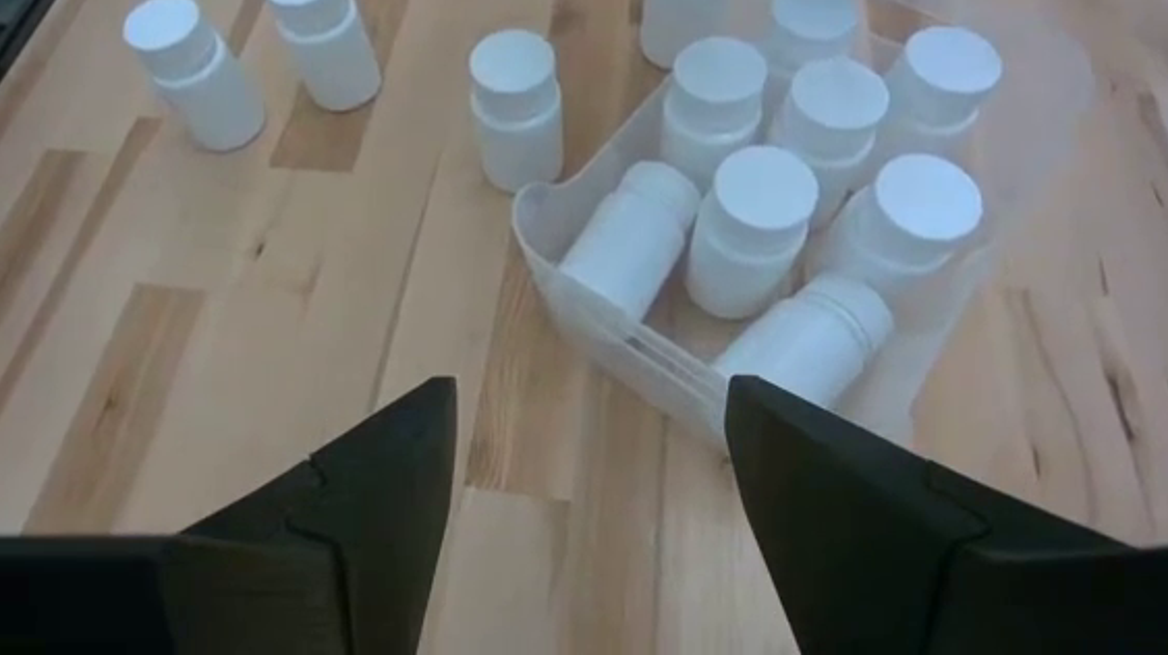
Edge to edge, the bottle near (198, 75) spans 3.9 centimetres.
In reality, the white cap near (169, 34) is 3.2 centimetres wide.
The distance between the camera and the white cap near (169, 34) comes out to 30.0 centimetres.
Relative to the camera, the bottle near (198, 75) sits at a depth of 31.5 centimetres.
